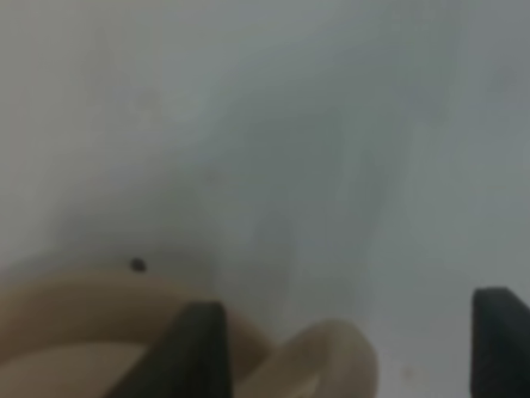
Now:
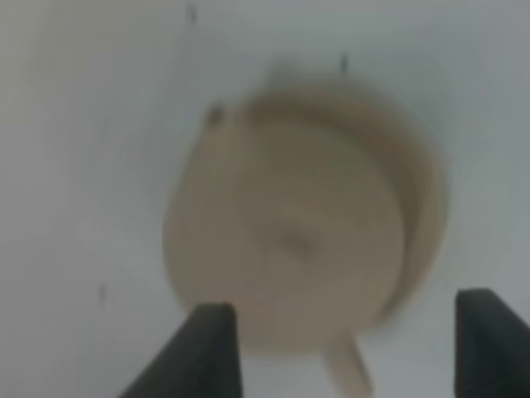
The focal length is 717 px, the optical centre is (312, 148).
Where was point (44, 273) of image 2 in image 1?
out of view
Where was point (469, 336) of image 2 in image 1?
on the gripper
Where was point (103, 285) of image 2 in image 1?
out of view
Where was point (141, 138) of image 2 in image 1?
out of view
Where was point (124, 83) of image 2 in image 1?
out of view
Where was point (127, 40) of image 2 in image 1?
out of view
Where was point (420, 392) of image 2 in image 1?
out of view
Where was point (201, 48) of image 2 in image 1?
out of view
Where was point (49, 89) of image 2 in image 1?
out of view
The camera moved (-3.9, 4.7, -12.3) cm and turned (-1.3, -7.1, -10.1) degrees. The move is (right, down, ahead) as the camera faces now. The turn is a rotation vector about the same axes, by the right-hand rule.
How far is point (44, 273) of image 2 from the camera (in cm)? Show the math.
In image 1: out of view, so can't triangulate
Depth: about 30.5 cm
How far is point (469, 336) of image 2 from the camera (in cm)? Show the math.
In image 1: it moves with the camera, so can't triangulate
Depth: about 10.4 cm
